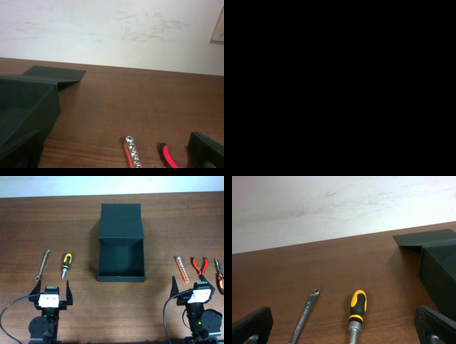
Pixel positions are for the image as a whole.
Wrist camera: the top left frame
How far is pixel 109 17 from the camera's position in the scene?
53.8cm

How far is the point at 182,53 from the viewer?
1.904ft

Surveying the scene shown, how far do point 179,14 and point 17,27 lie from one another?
0.591m

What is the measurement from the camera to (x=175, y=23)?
20.85 inches

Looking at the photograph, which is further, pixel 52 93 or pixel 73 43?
pixel 73 43

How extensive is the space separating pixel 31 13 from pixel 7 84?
0.347 metres

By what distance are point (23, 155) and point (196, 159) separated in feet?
0.309

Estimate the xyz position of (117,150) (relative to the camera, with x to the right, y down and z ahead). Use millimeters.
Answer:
(11, 125, 286)

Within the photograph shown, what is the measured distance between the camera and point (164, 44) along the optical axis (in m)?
0.570

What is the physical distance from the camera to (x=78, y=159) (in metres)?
0.265

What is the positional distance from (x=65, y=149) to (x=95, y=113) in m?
0.114

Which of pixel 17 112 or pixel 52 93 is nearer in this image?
pixel 52 93

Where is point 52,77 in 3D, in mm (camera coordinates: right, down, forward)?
(-199, -23, 516)

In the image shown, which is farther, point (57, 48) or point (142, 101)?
point (57, 48)

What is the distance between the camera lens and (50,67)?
1.904ft

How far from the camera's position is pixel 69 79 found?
1.673 feet

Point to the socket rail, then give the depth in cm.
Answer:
(131, 151), 27.1 cm

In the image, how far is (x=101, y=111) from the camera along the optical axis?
37.9cm
